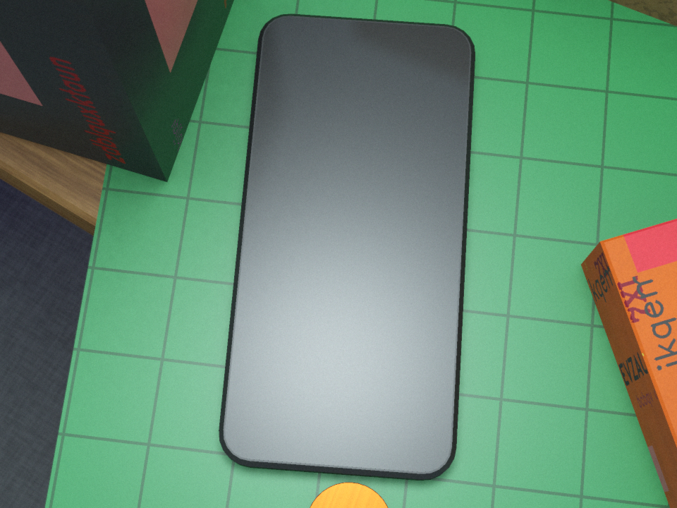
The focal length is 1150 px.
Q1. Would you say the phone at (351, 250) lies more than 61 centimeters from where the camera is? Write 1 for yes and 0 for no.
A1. 0

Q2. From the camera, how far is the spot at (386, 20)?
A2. 37.0 centimeters

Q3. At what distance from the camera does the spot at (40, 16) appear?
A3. 26.0 centimeters

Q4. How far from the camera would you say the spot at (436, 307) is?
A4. 34.4 centimeters

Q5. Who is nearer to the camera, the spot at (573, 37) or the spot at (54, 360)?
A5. The spot at (573, 37)

